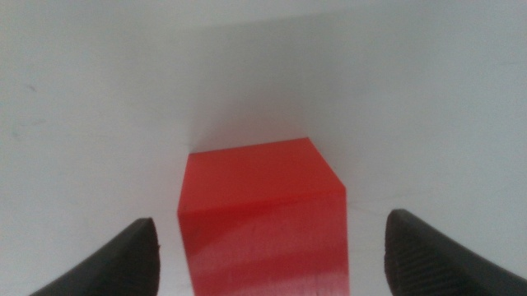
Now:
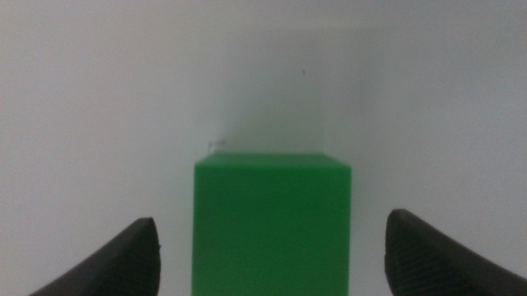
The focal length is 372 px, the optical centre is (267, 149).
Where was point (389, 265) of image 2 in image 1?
on the gripper
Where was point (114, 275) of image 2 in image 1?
on the gripper
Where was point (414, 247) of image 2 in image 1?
on the gripper
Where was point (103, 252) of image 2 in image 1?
on the gripper
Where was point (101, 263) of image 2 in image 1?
on the gripper
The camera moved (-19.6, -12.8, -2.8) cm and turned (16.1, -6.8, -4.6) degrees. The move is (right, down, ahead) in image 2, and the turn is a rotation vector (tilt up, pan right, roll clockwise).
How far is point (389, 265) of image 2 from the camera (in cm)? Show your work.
In image 1: it moves with the camera, so can't triangulate
Estimated depth: about 11.7 cm
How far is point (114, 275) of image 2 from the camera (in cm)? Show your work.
In image 1: it moves with the camera, so can't triangulate
Estimated depth: about 8.9 cm
